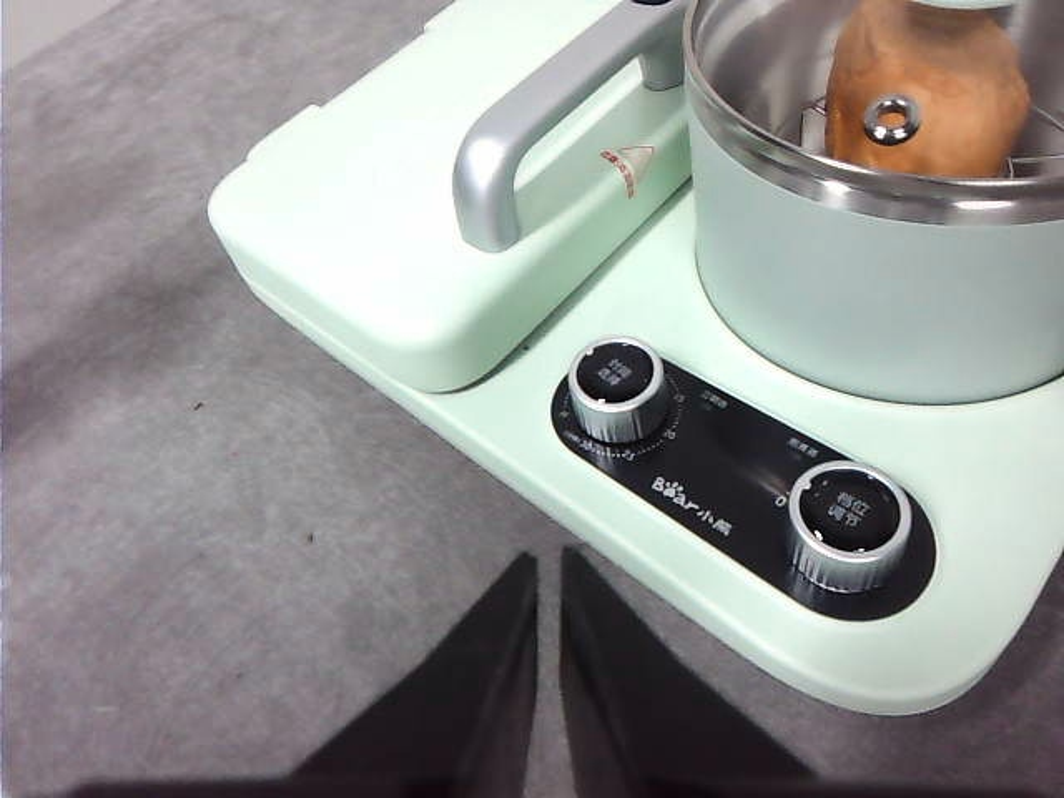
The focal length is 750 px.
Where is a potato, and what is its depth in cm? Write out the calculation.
Position in the image: (926, 85)
Edges: (830, 77), (1030, 102)
Span in pixels = √((1030 - 830)² + (102 - 77)²) = 202 px
Actual span ≈ 6.3 cm
Distance = focal length × actual span / span in pixels = 750 × 6.3 / 202 = 23.4 cm
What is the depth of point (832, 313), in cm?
23.2
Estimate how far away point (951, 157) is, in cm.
22.1
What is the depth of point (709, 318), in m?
0.289
